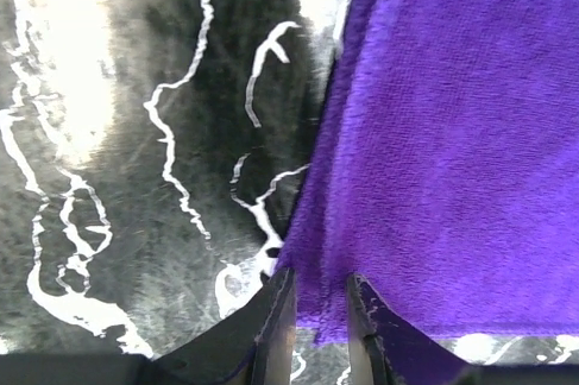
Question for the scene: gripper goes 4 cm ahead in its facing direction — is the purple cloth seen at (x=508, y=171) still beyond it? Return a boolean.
false
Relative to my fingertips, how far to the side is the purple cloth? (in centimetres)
right 6 cm
